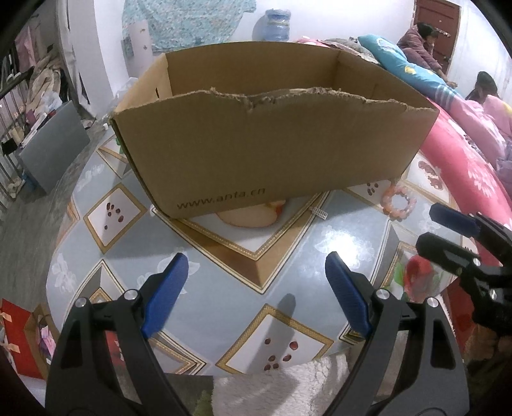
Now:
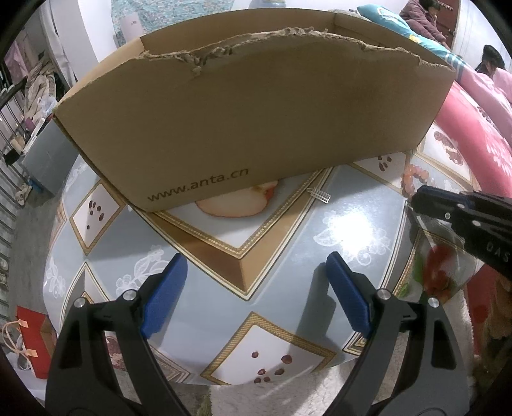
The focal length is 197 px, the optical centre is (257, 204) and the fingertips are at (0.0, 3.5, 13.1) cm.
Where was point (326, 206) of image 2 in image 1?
[324, 222]
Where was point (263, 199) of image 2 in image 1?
[274, 214]
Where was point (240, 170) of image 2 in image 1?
[258, 189]
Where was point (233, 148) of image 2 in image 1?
[258, 171]
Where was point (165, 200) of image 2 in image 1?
[191, 209]
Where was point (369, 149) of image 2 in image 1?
[360, 177]
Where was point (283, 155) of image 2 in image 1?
[294, 179]
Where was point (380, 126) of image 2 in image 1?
[370, 159]
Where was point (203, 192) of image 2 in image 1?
[224, 205]
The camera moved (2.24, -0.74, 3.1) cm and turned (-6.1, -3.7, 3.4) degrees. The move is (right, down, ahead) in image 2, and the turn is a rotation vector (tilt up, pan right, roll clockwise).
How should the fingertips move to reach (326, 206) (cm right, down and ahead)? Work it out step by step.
Match in image 1: (324, 222)
Lens distortion: small
Without the rotation = (324, 222) rotated by (6.1, 3.7, -3.4) degrees = (339, 197)
Shift in x = 339 - 326 = 13 px
Pixels from centre = 339 - 257 = 82 px
Depth = (focal length × move right - pixels from centre × move ahead) / shift = (197 × 2.24 - 82 × 3.1) / 13 = (441.28 - 254.2) / 13 = 187.08 / 13 = 14.4 cm
Right of the camera ≈ 5.3 cm
Down from the camera ≈ 0.2 cm
From the fingertips = (right, down, depth) - fingertips = (5.3, 0.2, 14.4) - (0.0, 3.5, 13.1) = (5.3, -3.3, 1.3) cm
Between the fingers? no
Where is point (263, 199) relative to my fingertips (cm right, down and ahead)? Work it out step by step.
Match in image 1: (274, 214)
Lens distortion: small
Without the rotation = (274, 214) rotated by (6.1, 3.7, -3.4) degrees = (287, 192)
Shift in x = 287 - 263 = 24 px
Pixels from centre = 287 - 257 = 30 px
Depth = (focal length × move right - pixels from centre × move ahead) / shift = (197 × 2.24 - 30 × 3.1) / 24 = (441.28 - 93) / 24 = 348.28 / 24 = 14.5 cm
Right of the camera = (x - centre x) × depth / focal length = (263 - 257) × 14.5 / 197 = 0.4 cm
Down from the camera = (y - centre y) × depth / focal length = (199 - 204) × 14.5 / 197 = -0.4 cm
From the fingertips = (right, down, depth) - fingertips = (0.4, -0.4, 14.5) - (0.0, 3.5, 13.1) = (0.4, -3.9, 1.4) cm
Between the fingers? no
